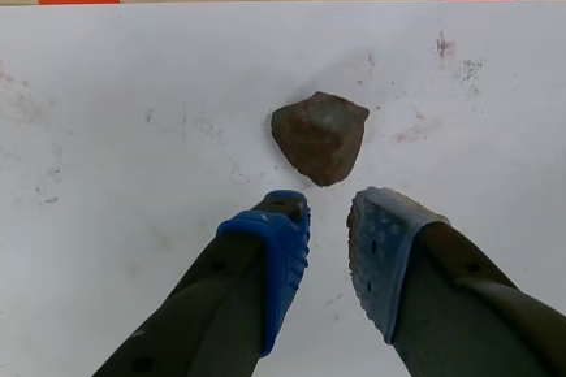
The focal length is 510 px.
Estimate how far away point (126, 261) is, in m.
0.167
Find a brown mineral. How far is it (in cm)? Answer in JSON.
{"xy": [319, 135], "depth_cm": 12.9}
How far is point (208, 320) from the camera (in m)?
0.093
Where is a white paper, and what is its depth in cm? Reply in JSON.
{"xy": [61, 154], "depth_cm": 14.6}
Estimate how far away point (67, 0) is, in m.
0.126
